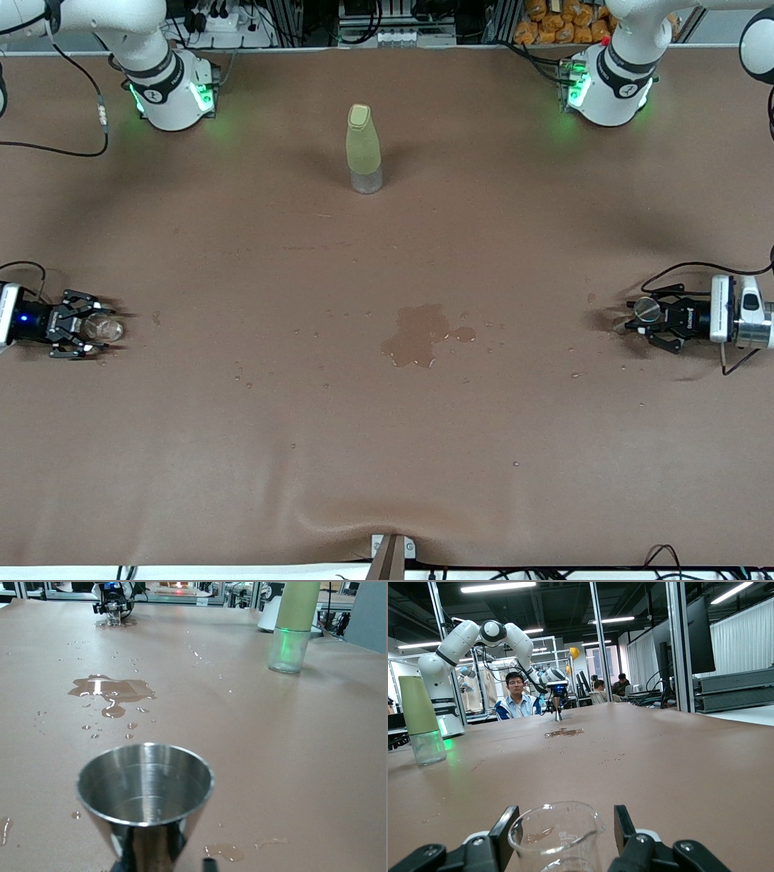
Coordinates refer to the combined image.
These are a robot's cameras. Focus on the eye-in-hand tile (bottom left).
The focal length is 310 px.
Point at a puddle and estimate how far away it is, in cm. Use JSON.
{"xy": [107, 692], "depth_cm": 50.2}
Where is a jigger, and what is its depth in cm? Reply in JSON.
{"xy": [145, 788], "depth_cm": 13.1}
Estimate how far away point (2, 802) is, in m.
0.266
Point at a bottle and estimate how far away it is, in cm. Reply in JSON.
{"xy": [294, 619], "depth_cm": 59.6}
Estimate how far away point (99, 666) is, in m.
0.625
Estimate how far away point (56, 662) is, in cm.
62.5
